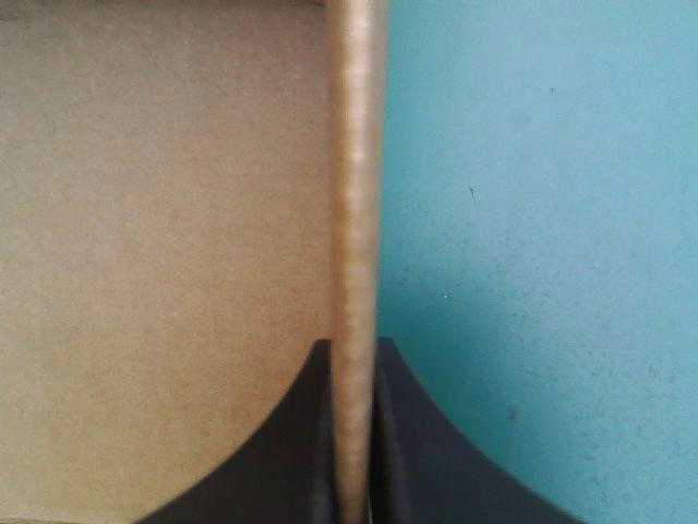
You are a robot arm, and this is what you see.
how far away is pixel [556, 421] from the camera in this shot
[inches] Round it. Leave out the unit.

13

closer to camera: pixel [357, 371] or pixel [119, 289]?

pixel [357, 371]

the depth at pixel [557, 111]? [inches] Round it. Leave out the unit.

15

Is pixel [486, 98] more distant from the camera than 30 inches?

no

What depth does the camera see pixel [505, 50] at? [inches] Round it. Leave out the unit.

15

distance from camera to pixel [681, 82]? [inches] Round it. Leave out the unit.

14

